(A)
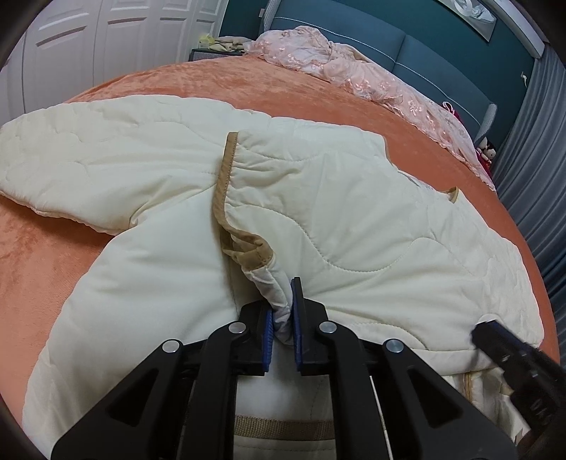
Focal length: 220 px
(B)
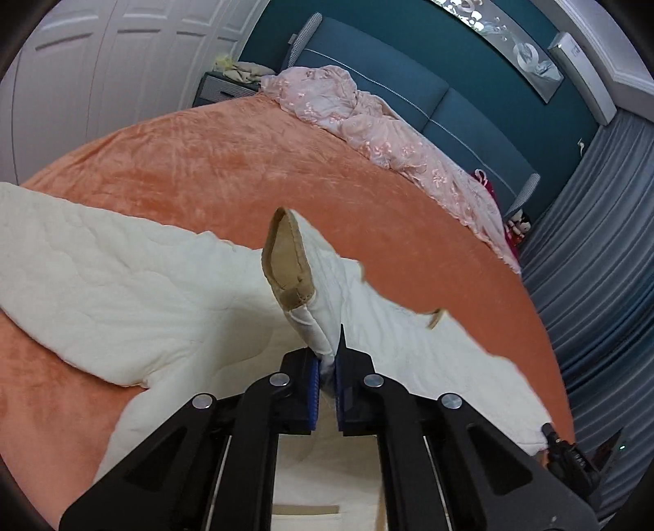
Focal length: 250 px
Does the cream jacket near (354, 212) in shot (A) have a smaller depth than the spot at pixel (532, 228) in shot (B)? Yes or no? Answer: yes
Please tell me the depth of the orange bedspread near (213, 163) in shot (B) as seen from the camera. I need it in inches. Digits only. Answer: 16.8
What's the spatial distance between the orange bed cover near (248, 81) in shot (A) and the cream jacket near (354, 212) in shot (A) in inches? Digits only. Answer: 18.4
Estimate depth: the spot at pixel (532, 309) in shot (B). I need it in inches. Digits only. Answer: 37.1
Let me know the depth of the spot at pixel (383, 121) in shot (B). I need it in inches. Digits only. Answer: 42.0
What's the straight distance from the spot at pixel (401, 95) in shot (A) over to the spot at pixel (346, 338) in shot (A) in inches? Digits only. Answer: 49.6
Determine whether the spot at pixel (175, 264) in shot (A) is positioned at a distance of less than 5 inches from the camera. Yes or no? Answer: yes
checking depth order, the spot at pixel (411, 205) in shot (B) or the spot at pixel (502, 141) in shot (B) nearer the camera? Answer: spot at pixel (411, 205) in shot (B)
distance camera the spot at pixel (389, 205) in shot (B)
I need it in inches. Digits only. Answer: 28.2
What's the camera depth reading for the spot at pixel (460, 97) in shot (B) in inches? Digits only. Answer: 46.6
